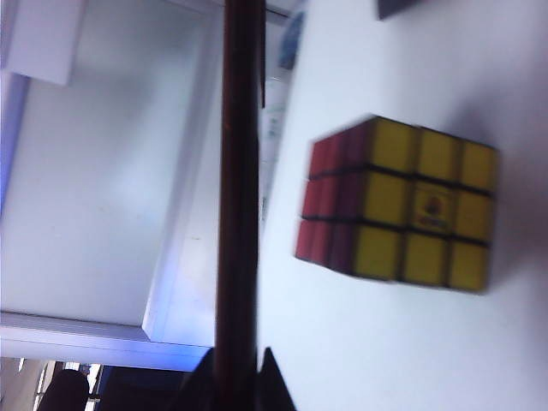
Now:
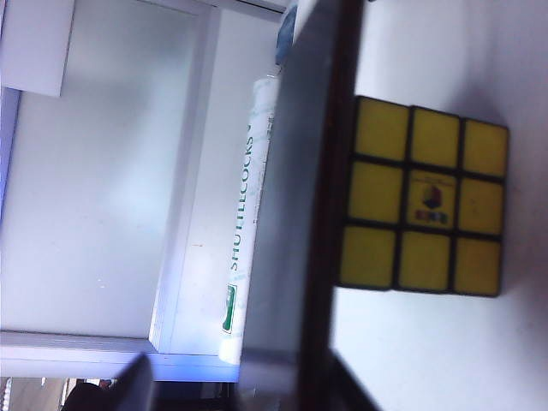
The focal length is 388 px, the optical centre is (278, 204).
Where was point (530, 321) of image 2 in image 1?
[509, 314]
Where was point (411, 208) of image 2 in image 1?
[414, 214]
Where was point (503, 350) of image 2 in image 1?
[485, 338]
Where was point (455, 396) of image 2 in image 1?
[442, 378]
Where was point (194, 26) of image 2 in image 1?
[201, 25]
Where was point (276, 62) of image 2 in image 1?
[280, 65]
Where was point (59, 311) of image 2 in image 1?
[55, 297]
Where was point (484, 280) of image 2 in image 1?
[472, 278]
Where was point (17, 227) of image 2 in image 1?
[18, 213]
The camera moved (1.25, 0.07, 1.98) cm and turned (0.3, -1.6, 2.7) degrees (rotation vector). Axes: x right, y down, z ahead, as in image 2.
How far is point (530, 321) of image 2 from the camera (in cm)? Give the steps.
In image 1: (509, 314)
Lens distortion: small
Without the rotation = (509, 314) rotated by (-0.3, 1.6, -2.7) degrees = (529, 307)
Disparity in y = 307 - 321 = -14 px
Pixels from centre = 307 - 204 = 103 px
Depth = (focal length * move down - pixels from centre * move ahead) / disparity = (388 * 0.07 - 103 * 1.98) / (-14) = (27.16 - 203.94) / (-14) = -176.78 / (-14) = 12.6 cm
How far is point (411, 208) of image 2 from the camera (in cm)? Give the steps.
In image 1: (414, 214)
Lens distortion: small
Without the rotation = (414, 214) rotated by (-0.3, 1.6, -2.7) degrees = (427, 209)
Disparity in x = 427 - 411 = 16 px
Pixels from centre = 427 - 278 = 149 px
Depth = (focal length * move right - pixels from centre * move ahead) / disparity = (388 * 1.25 - 149 * 1.98) / 16 = (485 - 295.02) / 16 = 189.98 / 16 = 11.9 cm
